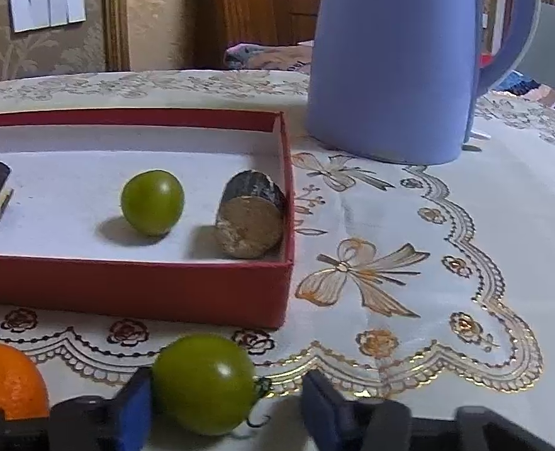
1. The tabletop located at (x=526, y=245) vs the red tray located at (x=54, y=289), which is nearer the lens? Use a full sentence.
Comparing the tabletop located at (x=526, y=245) with the red tray located at (x=54, y=289), the nearer to the camera is the red tray.
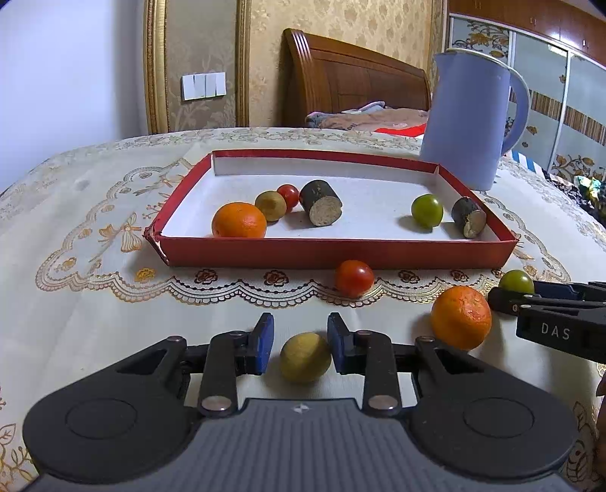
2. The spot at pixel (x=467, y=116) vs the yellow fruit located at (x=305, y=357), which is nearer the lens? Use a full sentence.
Comparing the spot at pixel (x=467, y=116) with the yellow fruit located at (x=305, y=357), the nearer to the camera is the yellow fruit located at (x=305, y=357).
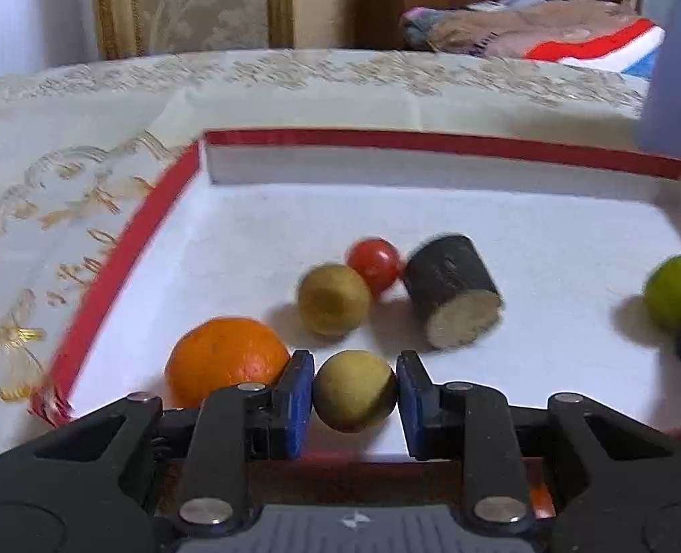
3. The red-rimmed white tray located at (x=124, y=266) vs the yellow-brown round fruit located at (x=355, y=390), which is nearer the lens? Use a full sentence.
Comparing the red-rimmed white tray located at (x=124, y=266) with the yellow-brown round fruit located at (x=355, y=390), the nearer to the camera is the yellow-brown round fruit.
